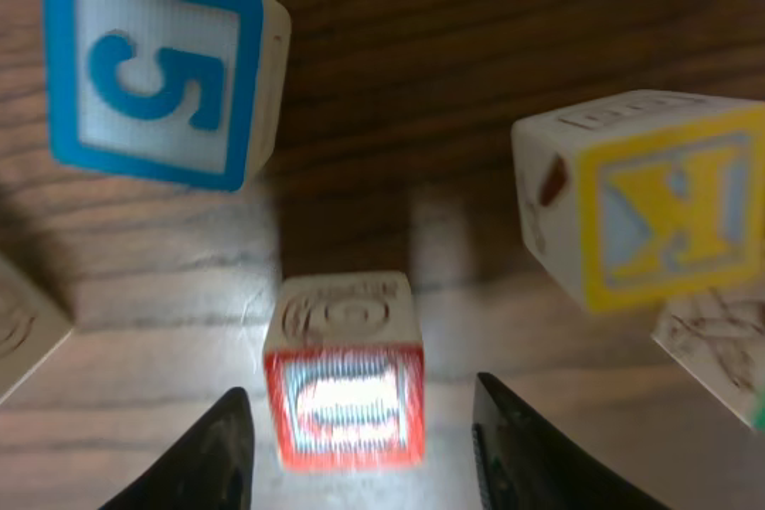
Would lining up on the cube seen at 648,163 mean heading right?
yes
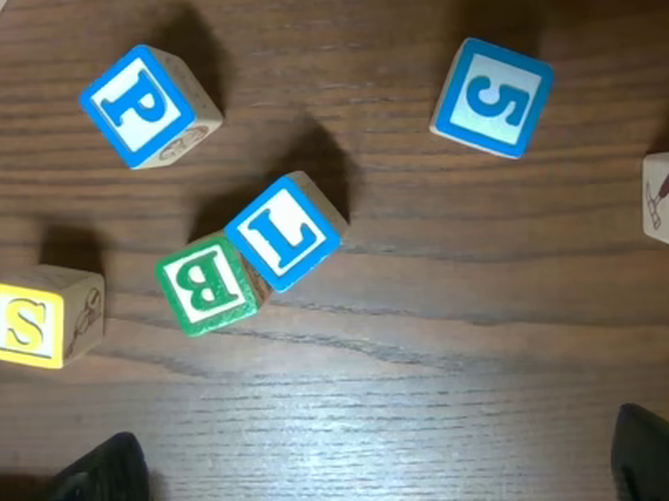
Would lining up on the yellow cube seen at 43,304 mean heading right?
no
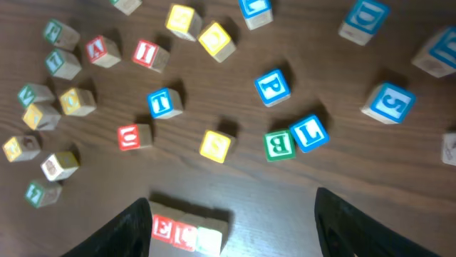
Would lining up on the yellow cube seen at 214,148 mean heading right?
no
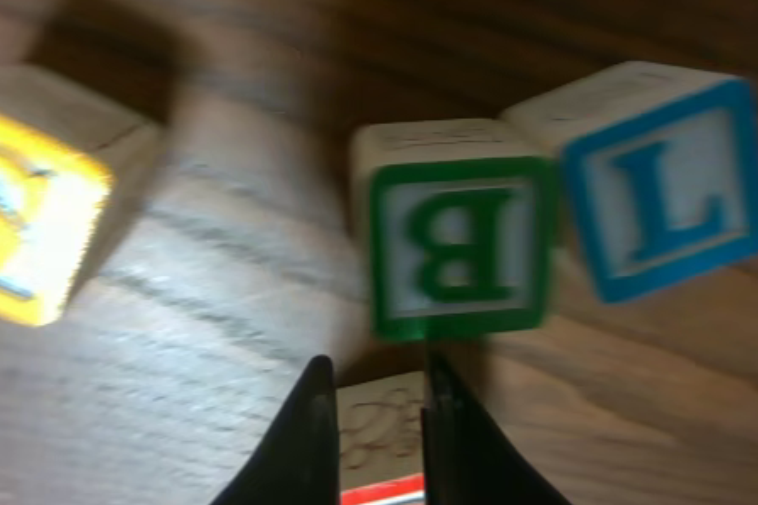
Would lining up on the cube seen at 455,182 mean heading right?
yes
